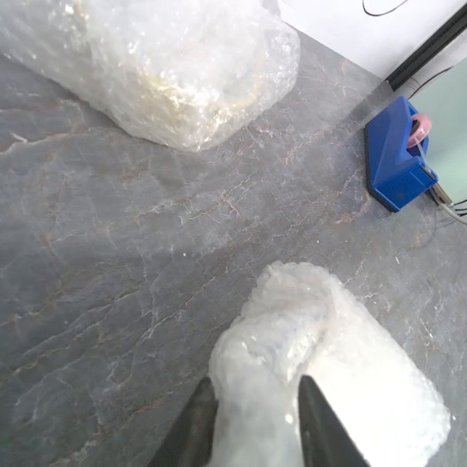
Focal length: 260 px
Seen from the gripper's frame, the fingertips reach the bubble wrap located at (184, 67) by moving 34 millimetres to the left, 99 millimetres up and 85 millimetres forward.
